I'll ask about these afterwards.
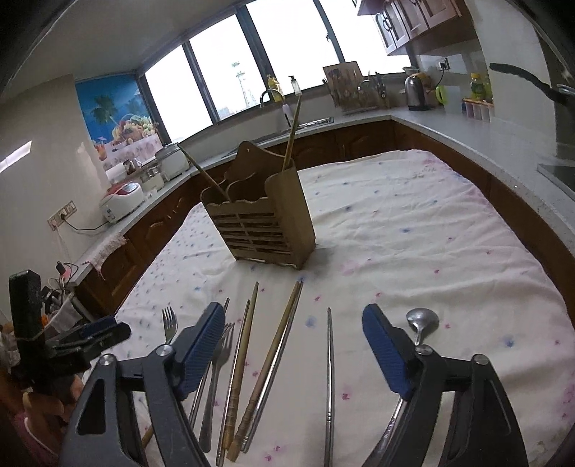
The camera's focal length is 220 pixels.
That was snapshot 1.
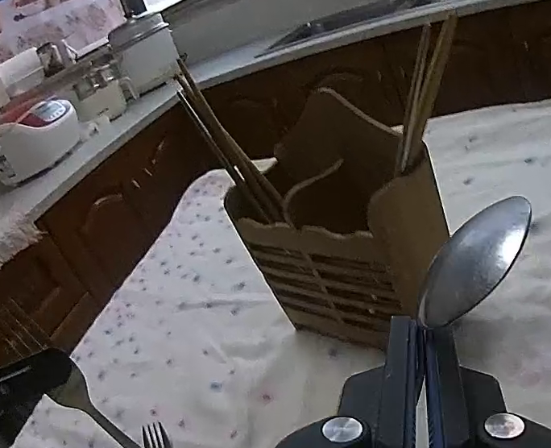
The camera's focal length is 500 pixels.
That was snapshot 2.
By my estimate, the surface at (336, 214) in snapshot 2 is 35 cm from the camera.
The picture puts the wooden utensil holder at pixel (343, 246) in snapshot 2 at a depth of 31 cm.
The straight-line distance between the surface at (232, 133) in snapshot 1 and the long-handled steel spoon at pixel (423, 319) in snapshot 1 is 206 cm.
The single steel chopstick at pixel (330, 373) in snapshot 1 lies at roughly 18 cm from the camera.
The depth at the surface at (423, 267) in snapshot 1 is 24 cm.
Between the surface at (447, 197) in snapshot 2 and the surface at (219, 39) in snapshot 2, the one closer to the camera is the surface at (447, 197) in snapshot 2.
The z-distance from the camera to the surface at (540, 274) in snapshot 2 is 35 cm.
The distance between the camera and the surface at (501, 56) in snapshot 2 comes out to 118 cm.
